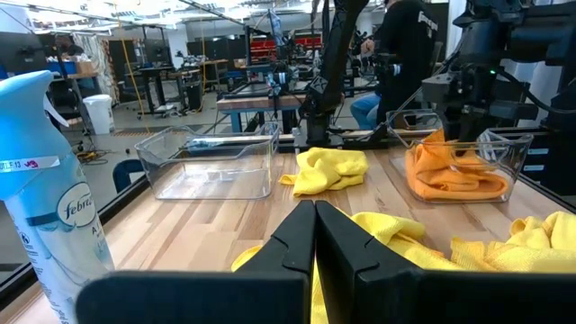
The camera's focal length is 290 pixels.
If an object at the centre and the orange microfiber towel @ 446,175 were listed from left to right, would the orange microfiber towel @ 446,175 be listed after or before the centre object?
after
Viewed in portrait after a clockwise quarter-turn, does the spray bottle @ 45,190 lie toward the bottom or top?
top
